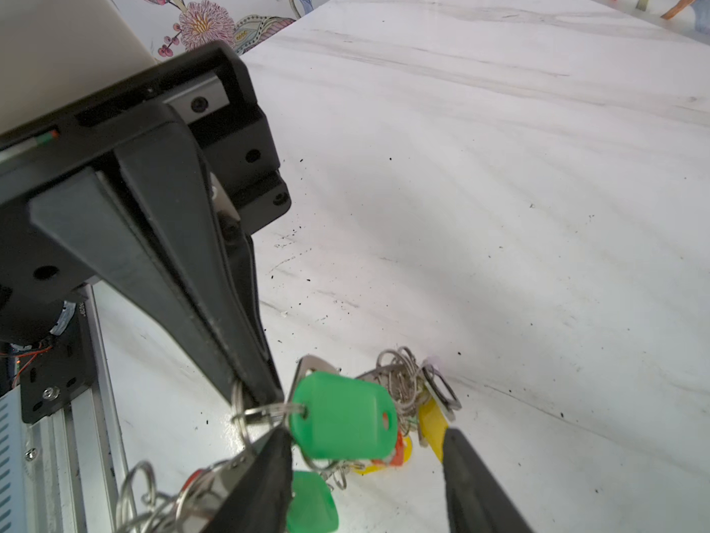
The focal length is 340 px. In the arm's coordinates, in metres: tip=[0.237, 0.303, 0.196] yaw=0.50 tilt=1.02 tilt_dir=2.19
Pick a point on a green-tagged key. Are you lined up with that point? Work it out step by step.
Green-tagged key: pixel (341, 414)
Going straight down, the gripper lands at: (358, 450)
Error right in the picture ≈ -0.002 m
Error up in the picture ≈ 0.008 m
Picture right, in the arm's axes = (cos(yaw), sin(yaw)) = (cos(0.50), sin(0.50)) = (0.878, 0.479)
Picture up, in the arm's axes = (-sin(yaw), cos(yaw)) = (-0.479, 0.878)
Move = error right × picture right + error up × picture up = -0.002 × (0.878, 0.479) + 0.008 × (-0.479, 0.878) = (-0.006, 0.006) m
Target = tip + move = (0.237, 0.303) + (-0.006, 0.006) = (0.231, 0.309) m
Length of the move = √((-0.006)² + 0.006²) = 0.008 m
Lined up (within 0.02 m)? 0.008 < 0.02, so yes
